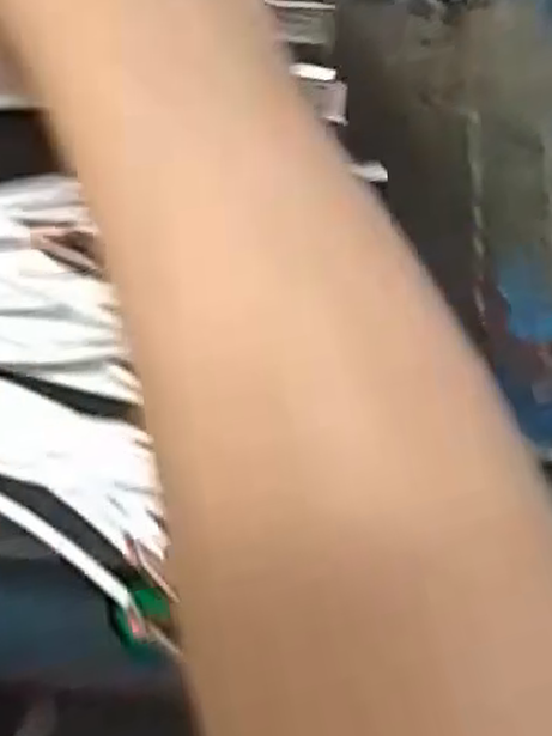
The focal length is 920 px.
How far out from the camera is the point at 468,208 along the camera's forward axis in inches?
12.59

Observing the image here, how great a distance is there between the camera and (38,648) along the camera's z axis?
1.053 ft

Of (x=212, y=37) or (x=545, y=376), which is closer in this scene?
(x=212, y=37)

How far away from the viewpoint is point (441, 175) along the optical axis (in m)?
0.334

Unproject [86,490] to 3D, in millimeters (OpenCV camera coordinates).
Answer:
(-51, 33, 257)

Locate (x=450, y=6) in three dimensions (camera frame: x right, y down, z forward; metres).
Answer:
(0.074, -0.154, 0.377)

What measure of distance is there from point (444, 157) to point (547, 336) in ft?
0.289

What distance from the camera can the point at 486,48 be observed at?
0.357 metres

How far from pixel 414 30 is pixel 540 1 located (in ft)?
0.181

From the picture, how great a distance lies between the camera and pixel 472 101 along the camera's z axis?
1.138 feet

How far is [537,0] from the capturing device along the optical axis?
37.4 cm

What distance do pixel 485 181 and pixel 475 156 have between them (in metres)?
0.014

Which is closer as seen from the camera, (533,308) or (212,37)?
(212,37)

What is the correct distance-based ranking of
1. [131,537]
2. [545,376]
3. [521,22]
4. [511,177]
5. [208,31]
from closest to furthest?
[208,31]
[131,537]
[545,376]
[511,177]
[521,22]

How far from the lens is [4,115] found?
268 mm

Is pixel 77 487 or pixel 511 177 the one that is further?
pixel 511 177

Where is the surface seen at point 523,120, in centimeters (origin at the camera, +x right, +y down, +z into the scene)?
(9.5, -9.5, 34.3)

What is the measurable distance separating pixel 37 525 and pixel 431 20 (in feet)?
0.844

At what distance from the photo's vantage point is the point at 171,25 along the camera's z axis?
176 mm

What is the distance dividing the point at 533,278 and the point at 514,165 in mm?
55

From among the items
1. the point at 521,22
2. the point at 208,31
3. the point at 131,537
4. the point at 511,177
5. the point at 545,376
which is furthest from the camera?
the point at 521,22

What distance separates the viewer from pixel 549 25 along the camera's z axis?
1.203 feet

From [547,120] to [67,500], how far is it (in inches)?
8.84
